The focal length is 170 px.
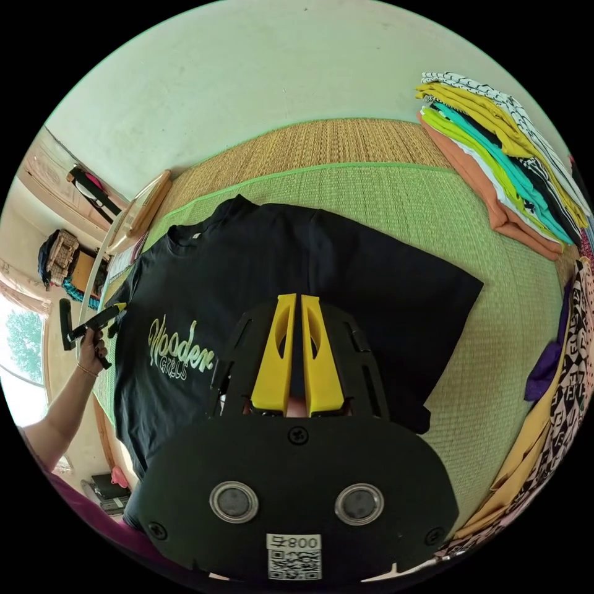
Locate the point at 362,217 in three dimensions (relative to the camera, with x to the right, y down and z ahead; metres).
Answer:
(0.105, -0.139, 0.257)

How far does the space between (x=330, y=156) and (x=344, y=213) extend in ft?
0.65

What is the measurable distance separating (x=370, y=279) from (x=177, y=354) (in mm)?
376

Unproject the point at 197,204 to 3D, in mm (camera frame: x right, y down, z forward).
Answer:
(-308, -288, 415)

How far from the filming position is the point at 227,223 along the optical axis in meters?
0.33

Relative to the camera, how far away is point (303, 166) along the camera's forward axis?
0.34 metres

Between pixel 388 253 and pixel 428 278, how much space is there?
6.7 cm

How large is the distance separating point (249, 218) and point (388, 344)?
326 mm

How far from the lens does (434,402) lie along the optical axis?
0.15 meters

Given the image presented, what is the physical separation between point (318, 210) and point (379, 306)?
0.641ft

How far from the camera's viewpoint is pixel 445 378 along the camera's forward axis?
0.16 m

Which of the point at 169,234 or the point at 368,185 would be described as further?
the point at 169,234

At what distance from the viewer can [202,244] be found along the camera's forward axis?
341mm

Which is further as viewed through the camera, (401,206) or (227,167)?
(227,167)

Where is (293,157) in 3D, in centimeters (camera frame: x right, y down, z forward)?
(-1.6, -36.9, 35.3)

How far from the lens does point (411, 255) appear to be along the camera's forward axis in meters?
0.22

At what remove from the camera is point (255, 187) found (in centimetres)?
35.2

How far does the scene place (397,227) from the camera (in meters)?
0.23

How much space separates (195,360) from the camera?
271 millimetres

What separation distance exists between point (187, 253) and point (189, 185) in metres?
0.40

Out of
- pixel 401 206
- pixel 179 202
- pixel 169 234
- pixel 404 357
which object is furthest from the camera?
pixel 179 202

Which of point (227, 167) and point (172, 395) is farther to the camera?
point (227, 167)

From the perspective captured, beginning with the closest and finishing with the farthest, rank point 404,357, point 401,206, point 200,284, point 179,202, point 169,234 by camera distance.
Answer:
point 404,357
point 401,206
point 200,284
point 169,234
point 179,202
